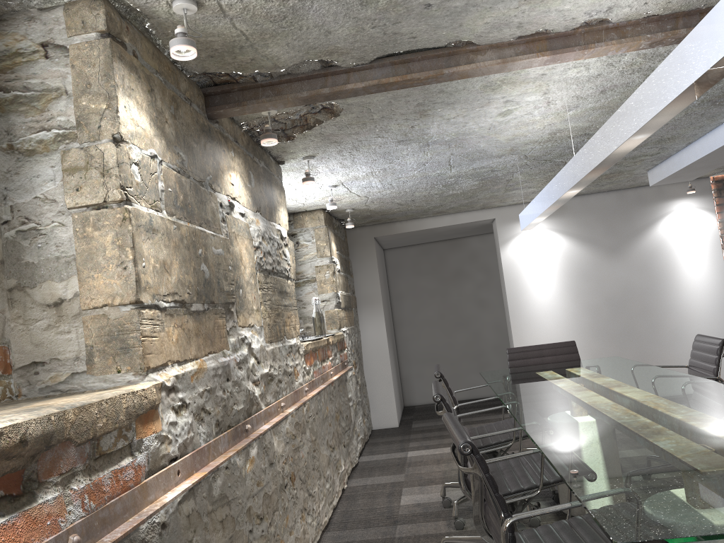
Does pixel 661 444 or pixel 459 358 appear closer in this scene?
pixel 661 444

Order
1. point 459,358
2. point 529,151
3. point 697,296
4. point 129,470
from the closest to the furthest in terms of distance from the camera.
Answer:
1. point 129,470
2. point 529,151
3. point 697,296
4. point 459,358

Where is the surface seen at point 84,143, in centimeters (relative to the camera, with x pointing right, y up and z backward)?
(-76, 35, -172)

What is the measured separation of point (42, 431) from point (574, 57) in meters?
2.19

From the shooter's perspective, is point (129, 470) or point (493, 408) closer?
point (129, 470)

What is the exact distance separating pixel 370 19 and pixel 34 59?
40.6 inches

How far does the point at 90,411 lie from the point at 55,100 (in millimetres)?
906

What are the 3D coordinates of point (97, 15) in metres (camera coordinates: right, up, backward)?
(-0.73, 0.70, -1.72)

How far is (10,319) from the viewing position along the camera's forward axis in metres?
1.68

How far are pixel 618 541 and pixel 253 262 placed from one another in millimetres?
2034

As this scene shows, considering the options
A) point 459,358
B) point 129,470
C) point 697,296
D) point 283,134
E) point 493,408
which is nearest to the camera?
point 129,470

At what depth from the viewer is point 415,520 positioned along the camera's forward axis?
3550 mm

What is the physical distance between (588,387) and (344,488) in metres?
2.09

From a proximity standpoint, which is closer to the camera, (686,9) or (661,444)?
(661,444)

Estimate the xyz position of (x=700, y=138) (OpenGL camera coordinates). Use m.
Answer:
(2.44, 0.96, -4.51)

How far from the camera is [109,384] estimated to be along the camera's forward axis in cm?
166

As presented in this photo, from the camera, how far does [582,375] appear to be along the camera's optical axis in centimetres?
346

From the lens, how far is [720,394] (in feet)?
7.92

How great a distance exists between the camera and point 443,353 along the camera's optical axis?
25.9ft

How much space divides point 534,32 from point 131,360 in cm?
182

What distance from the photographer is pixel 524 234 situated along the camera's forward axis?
21.4 ft

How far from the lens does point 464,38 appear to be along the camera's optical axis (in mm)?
2324

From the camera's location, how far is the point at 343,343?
5256 millimetres
